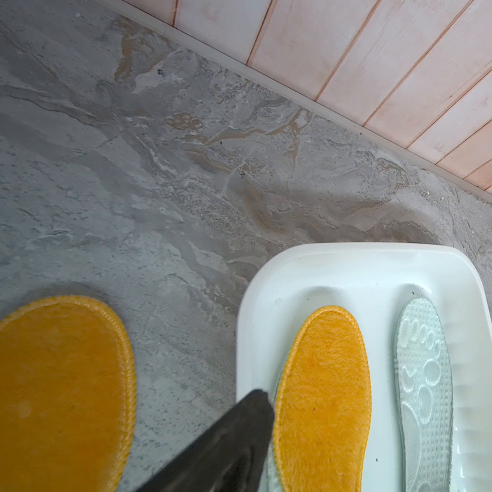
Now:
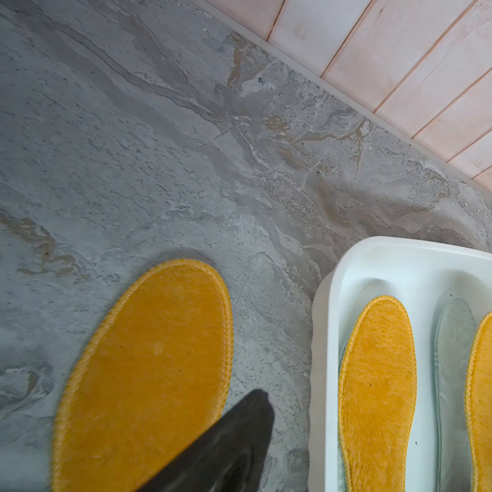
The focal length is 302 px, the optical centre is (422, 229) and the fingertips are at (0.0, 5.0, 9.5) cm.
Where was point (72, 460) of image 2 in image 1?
out of view
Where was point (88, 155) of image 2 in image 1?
out of view
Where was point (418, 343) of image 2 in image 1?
[372, 352]
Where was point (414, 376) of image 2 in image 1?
[367, 391]
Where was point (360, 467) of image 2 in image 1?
out of view
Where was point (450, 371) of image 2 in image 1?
[413, 374]
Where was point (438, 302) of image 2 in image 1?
[396, 303]
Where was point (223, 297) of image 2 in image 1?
[118, 334]
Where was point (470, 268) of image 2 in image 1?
[429, 264]
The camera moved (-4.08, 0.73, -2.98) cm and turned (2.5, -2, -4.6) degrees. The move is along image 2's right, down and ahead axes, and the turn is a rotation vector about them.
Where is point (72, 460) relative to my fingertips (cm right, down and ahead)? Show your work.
Same point in image 1: out of view, so can't triangulate
Depth by eye: about 15.9 cm
Right of the camera: about -18.6 cm
Down from the camera: about 11.5 cm
Offset = (right, down, depth) - fingertips = (-18.6, 11.5, 15.9) - (0.0, 5.0, 9.5) = (-18.6, 6.5, 6.4) cm
Between the fingers? no
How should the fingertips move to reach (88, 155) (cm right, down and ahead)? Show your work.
Same point in image 1: out of view, so can't triangulate
Depth by eye: about 19.7 cm
Right of the camera: about -21.9 cm
Down from the camera: about -4.6 cm
Offset = (right, down, depth) - fingertips = (-21.9, -4.6, 19.7) - (0.0, 5.0, 9.5) = (-21.9, -9.6, 10.2) cm
Between the fingers? no
